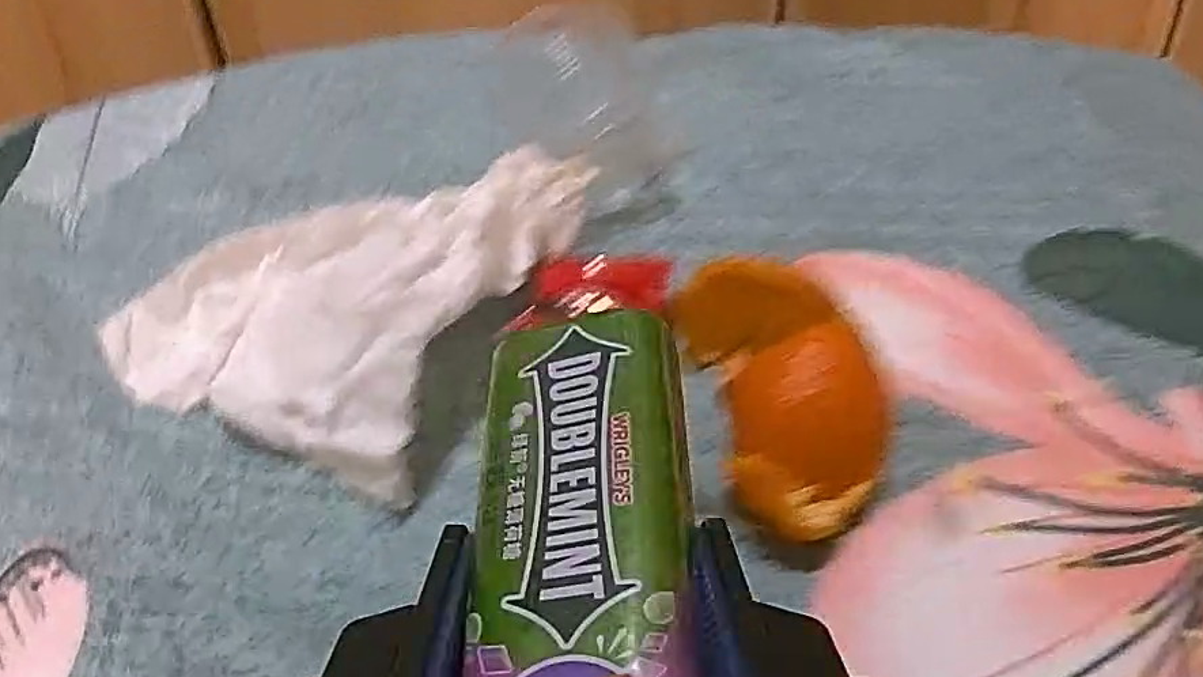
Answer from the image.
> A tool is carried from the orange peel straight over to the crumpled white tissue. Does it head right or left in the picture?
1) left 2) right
1
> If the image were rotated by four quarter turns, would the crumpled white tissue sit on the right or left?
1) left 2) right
1
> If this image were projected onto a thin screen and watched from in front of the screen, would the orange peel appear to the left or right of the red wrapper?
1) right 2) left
1
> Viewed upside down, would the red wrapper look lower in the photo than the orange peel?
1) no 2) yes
2
